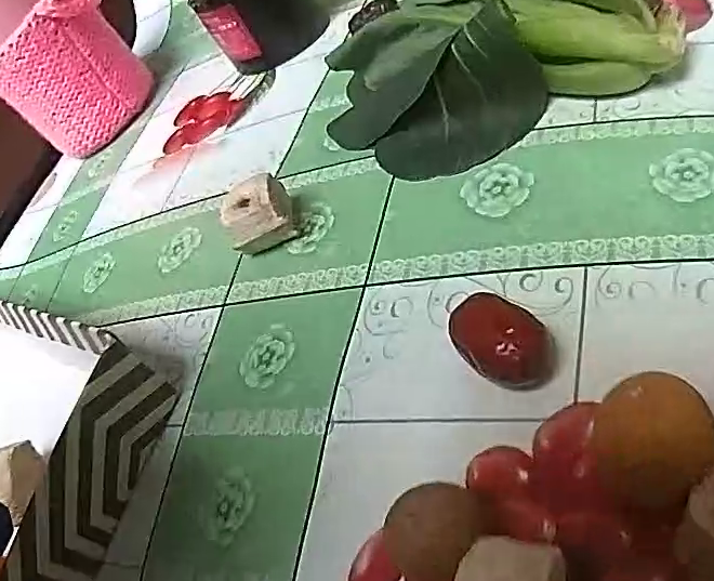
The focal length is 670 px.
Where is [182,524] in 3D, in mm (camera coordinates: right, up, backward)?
(-54, -67, -187)

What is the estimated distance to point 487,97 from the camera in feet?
0.716

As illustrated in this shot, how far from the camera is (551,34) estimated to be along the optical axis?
7.85 inches

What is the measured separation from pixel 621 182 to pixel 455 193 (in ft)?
0.173

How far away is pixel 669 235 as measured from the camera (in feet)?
0.540

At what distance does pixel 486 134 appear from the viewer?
21.9 centimetres

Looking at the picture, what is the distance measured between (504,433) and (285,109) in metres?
0.206

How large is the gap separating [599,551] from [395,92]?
17.0 centimetres

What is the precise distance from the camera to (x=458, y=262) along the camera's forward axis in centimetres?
19.3

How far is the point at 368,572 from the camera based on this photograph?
14.8 cm

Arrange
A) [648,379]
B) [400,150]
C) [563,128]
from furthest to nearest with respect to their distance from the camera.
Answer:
[400,150] → [563,128] → [648,379]

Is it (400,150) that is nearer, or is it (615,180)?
(615,180)

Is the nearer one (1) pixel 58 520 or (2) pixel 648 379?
(2) pixel 648 379

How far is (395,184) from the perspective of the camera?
0.229 metres

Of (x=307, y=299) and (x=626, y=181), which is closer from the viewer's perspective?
(x=626, y=181)

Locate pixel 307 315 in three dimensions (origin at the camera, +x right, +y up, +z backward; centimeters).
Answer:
(-1.5, -0.8, -21.1)

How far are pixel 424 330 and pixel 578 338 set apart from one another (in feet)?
0.144

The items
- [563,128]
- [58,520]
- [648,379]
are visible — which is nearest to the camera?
[648,379]

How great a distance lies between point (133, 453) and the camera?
20.4cm

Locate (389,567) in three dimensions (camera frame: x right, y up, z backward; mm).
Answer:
(7, -64, -146)

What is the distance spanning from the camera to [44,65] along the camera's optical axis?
35.3cm

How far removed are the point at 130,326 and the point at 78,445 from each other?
82 mm

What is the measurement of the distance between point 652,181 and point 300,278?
11.6 centimetres
